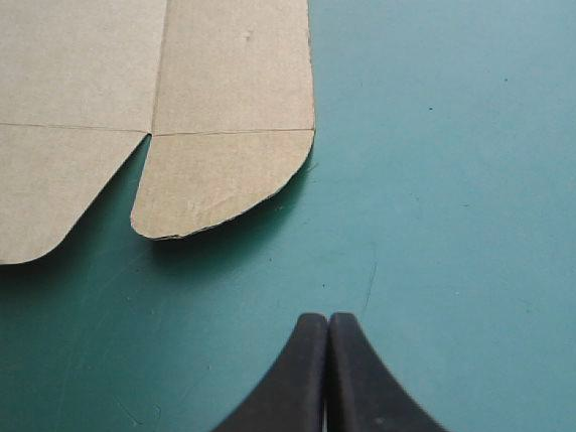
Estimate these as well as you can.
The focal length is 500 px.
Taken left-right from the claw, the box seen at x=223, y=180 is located 6cm to the left.
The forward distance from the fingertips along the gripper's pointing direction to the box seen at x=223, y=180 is 16cm.
